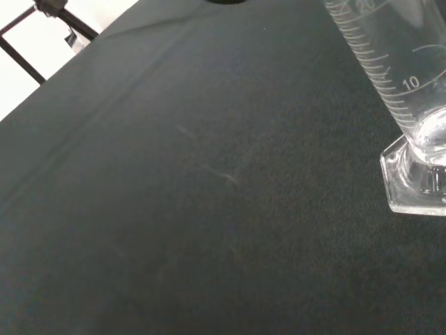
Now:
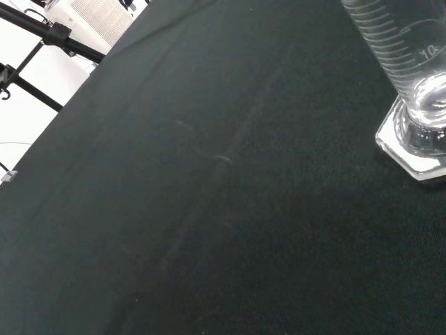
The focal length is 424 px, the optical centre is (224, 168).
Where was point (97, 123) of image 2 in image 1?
[86, 108]
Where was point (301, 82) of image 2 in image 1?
[313, 118]
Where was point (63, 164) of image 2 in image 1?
[44, 144]
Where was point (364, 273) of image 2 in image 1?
[368, 322]
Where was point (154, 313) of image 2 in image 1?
[148, 323]
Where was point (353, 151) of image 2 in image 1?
[363, 200]
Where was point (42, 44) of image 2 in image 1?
[35, 9]
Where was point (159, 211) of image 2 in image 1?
[156, 217]
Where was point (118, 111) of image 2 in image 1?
[111, 100]
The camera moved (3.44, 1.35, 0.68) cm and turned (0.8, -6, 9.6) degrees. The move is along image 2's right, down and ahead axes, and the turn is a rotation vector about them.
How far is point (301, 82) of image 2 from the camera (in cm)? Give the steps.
Match in image 1: (313, 118)
Lens distortion: small
Without the rotation = (313, 118) rotated by (-0.8, 6, -9.6) degrees = (351, 104)
Disparity in x = 351 - 301 = 50 px
Pixels from centre = 351 - 224 = 127 px
Depth = (focal length * move right - pixels from centre * move ahead) / disparity = (424 * 3.44 - 127 * 0.68) / 50 = (1458.56 - 86.36) / 50 = 1372.2 / 50 = 27.4 cm
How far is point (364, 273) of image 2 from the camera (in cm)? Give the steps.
Match in image 1: (368, 322)
Lens distortion: small
Without the rotation = (368, 322) rotated by (-0.8, 6, -9.6) degrees = (446, 305)
Disparity in x = 446 - 364 = 82 px
Pixels from centre = 446 - 224 = 222 px
Depth = (focal length * move right - pixels from centre * move ahead) / disparity = (424 * 3.44 - 222 * 0.68) / 82 = (1458.56 - 150.96) / 82 = 1307.6 / 82 = 15.9 cm
